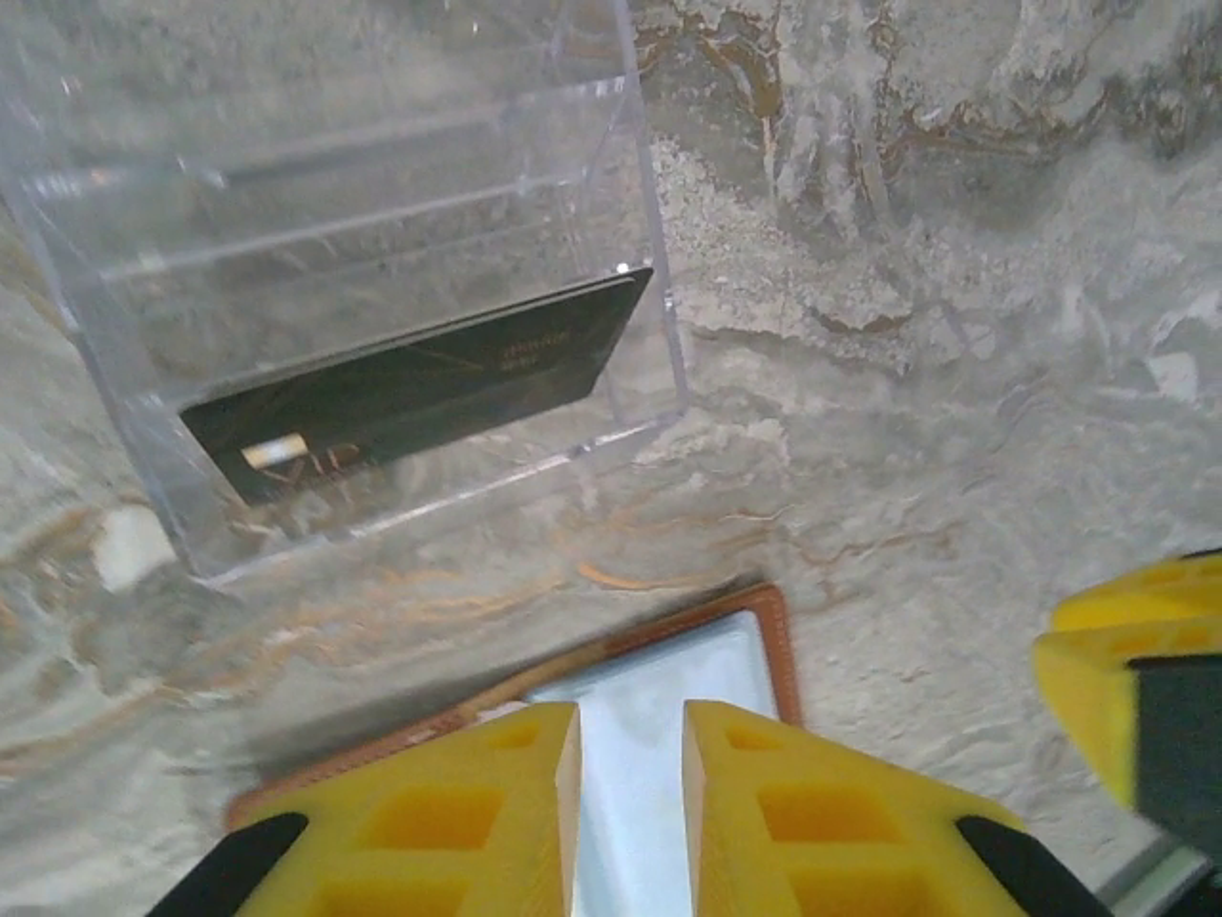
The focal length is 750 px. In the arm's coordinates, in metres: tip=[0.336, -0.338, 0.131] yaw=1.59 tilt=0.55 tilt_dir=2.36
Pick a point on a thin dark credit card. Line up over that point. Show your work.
Thin dark credit card: pixel (401, 400)
Going straight down, the gripper lands at: (459, 567)
Error right in the picture ≈ -0.018 m
Error up in the picture ≈ 0.042 m
Picture right, in the arm's axes = (cos(yaw), sin(yaw)) = (cos(1.59), sin(1.59)) = (-0.019, 1.000)
Picture up, in the arm's axes = (-sin(yaw), cos(yaw)) = (-1.000, -0.019)
Move = error right * picture right + error up * picture up = -0.018 * (-0.019, 1.000) + 0.042 * (-1.000, -0.019) = (-0.042, -0.019) m
New position = tip + move = (0.336, -0.338) + (-0.042, -0.019) = (0.294, -0.357) m
Length of the move = sqrt((-0.042)^2 + (-0.019)^2) = 0.046 m
Lined up to begin with (within 0.02 m)? 0.046 >= 0.02, so no
